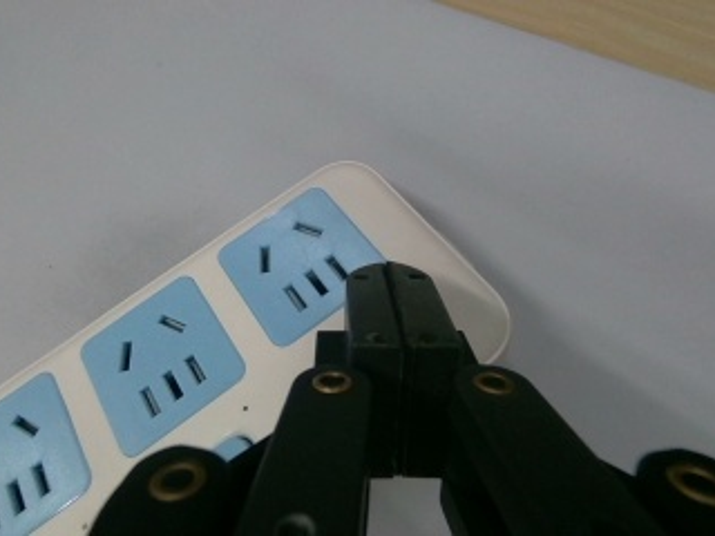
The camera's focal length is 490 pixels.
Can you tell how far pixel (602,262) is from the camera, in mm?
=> about 145 mm
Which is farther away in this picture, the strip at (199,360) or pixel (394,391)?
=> the strip at (199,360)
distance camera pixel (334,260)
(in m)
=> about 0.124 m
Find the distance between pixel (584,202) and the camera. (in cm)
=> about 15.4 cm
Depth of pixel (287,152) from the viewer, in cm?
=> about 17.7 cm
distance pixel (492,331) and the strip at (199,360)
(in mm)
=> about 69 mm
